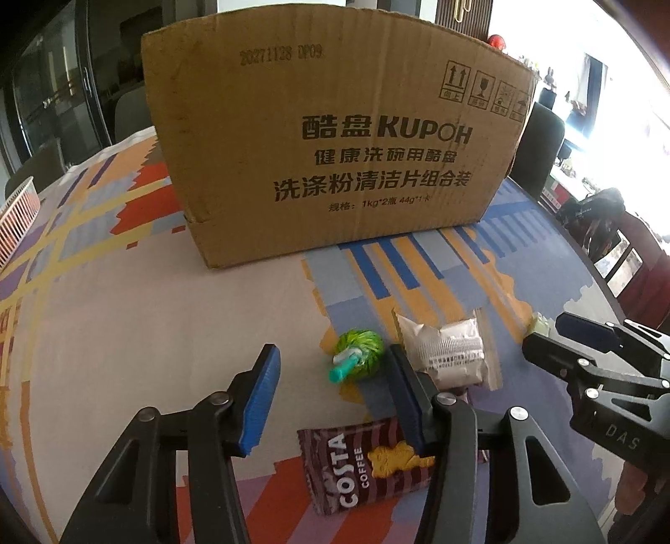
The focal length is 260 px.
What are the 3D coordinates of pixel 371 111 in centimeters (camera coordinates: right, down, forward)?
(1.9, -8.3, 10.2)

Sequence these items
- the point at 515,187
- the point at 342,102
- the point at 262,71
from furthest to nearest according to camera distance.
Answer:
the point at 515,187 → the point at 342,102 → the point at 262,71

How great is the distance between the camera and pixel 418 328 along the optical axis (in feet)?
0.40

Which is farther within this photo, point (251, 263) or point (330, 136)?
point (251, 263)

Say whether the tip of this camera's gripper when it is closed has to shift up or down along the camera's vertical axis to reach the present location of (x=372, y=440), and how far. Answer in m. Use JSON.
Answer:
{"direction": "down", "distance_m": 0.039}

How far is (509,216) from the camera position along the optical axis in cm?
22.9

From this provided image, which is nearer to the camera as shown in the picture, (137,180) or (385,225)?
(385,225)

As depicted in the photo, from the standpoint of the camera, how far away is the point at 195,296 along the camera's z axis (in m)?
0.15

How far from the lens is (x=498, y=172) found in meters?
0.16

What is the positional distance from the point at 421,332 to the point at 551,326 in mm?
138

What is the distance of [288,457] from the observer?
0.343ft

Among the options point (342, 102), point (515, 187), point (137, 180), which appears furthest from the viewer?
point (515, 187)

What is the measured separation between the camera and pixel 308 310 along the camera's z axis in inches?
6.06

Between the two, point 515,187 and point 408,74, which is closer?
point 408,74

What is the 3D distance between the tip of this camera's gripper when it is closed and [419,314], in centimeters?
6.3

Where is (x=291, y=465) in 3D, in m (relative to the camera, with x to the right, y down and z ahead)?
(-0.020, 0.088, 0.102)

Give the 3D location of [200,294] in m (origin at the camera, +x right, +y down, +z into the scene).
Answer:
(-0.088, 0.006, 0.156)

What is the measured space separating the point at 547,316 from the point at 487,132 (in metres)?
0.15

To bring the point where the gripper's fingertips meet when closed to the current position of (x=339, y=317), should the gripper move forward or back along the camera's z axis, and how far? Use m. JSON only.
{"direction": "forward", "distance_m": 0.021}

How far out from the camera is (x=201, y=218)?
4.91 inches

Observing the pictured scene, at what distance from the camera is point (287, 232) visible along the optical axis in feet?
0.51

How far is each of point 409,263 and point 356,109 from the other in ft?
0.37

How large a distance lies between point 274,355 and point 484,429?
0.290 feet

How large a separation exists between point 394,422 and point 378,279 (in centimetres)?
9.3

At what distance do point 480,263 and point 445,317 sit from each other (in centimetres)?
6.8

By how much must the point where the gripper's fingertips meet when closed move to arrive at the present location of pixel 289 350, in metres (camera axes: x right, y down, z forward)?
(-0.023, 0.002, 0.008)

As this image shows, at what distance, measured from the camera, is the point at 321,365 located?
0.13 m
